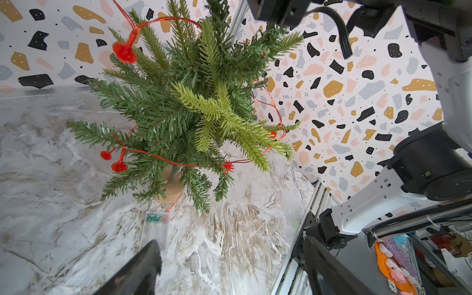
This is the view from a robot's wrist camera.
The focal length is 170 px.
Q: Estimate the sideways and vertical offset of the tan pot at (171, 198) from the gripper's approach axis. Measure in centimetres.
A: 14 cm to the left, then 17 cm down
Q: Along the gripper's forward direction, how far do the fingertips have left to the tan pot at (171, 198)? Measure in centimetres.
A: About 24 cm
